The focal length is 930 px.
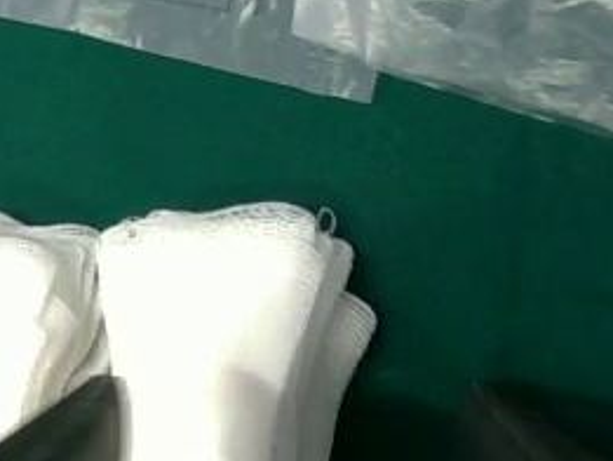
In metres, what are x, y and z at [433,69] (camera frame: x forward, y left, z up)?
(0.153, -0.021, 0.026)

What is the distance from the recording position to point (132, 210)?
0.646 feet

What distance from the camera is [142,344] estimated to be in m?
0.16

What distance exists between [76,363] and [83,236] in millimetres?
28

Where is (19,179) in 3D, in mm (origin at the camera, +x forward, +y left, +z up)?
(218, 68, 12)

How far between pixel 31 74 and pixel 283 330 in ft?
0.35

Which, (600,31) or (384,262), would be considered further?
(384,262)

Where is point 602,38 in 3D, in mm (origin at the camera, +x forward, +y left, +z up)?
(135, -43, 28)

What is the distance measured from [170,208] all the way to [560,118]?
0.09 meters

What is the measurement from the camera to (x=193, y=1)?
0.19m

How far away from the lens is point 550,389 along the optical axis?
143 millimetres

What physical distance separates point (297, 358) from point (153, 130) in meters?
0.07

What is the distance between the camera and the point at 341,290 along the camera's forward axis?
157mm

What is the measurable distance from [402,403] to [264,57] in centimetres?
7.0

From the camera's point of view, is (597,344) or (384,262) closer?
(597,344)

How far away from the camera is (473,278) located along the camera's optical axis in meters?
0.15

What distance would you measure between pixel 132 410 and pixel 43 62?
0.09m

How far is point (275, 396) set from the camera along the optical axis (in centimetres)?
14.9

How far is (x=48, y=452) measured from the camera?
106mm

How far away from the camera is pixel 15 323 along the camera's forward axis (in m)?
0.19
